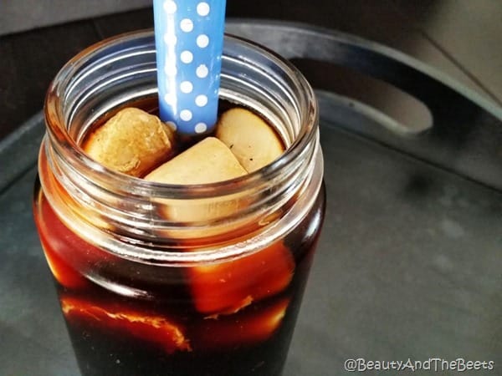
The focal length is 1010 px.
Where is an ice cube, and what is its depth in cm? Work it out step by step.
Position in the image: (127, 322)
Endpoints: (62, 304), (189, 342)
Apparent size = sqrt((189 - 62)**2 + (342 - 304)**2) = 133 px
Actual size ~ 3.3 cm
Distance from the camera = focal length * actual size / apparent size = 1010 * 3.3 / 133 = 25.1 cm
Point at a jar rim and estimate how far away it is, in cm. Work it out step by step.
Position in the image: (170, 190)
Endpoints: (47, 132), (320, 175)
Apparent size = sqrt((320 - 47)**2 + (175 - 132)**2) = 276 px
Actual size ~ 6.4 cm
Distance from the camera = focal length * actual size / apparent size = 1010 * 6.4 / 276 = 23.4 cm
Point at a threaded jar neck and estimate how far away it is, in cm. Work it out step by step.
Position in the image: (147, 201)
Endpoints: (42, 151), (320, 161)
Apparent size = sqrt((320 - 42)**2 + (161 - 151)**2) = 278 px
Actual size ~ 6.6 cm
Distance from the camera = focal length * actual size / apparent size = 1010 * 6.6 / 278 = 24.0 cm
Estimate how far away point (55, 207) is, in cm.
24.6
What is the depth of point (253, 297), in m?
0.24
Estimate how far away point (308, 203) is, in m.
0.25
